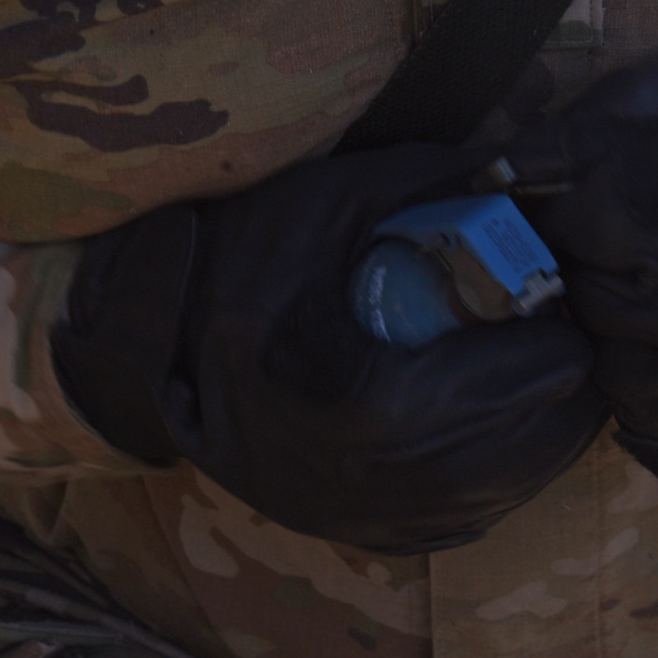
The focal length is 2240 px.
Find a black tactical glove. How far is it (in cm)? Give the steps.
Pixel: (310, 369)
Opposite edges: (75, 280), (582, 451)
Apparent size = √((582 - 75)² + (451 - 280)²) = 535 px
True size ≈ 19.0 cm
Depth = focal length · true size / apparent size = 2240 · 19.0 / 535 = 79.6 cm
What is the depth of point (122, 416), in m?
0.86
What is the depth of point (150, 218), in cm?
83.0
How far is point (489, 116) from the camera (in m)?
0.82
